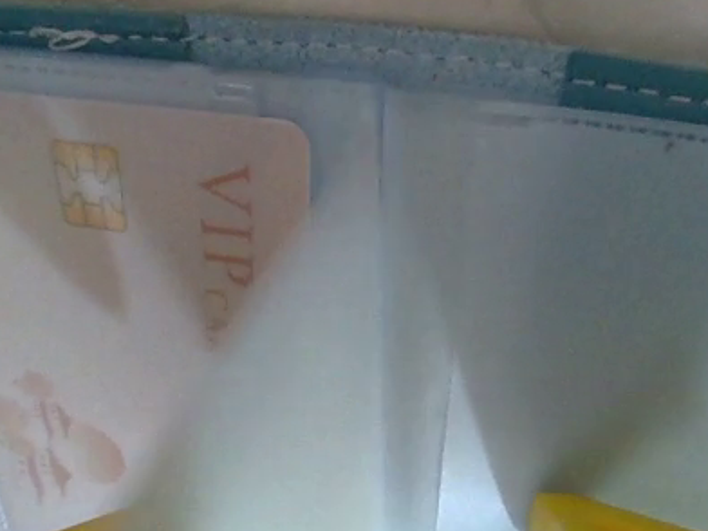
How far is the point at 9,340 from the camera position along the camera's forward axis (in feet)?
0.359

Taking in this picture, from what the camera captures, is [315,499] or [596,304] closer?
[596,304]

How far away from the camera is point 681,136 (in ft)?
0.251

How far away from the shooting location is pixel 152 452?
11.3 centimetres

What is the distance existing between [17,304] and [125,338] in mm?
18

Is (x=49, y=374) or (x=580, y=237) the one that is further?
(x=49, y=374)

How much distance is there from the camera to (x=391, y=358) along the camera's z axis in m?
0.097

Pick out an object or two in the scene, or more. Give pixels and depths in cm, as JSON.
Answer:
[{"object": "teal card holder", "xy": [378, 55], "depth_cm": 7.9}, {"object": "pale credit card", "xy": [89, 298], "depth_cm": 10.2}]

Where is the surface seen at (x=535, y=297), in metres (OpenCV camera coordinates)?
(0.023, 0.004, 0.089)

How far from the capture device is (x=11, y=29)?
8.6 centimetres

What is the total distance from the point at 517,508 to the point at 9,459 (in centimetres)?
8.6

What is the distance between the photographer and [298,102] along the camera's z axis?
8.2 cm

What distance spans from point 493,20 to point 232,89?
3.1cm

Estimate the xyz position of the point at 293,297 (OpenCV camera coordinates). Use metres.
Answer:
(-0.008, 0.004, 0.094)

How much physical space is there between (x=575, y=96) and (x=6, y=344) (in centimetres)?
9.0

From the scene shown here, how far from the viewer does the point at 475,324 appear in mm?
92

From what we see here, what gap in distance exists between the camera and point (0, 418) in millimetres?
118
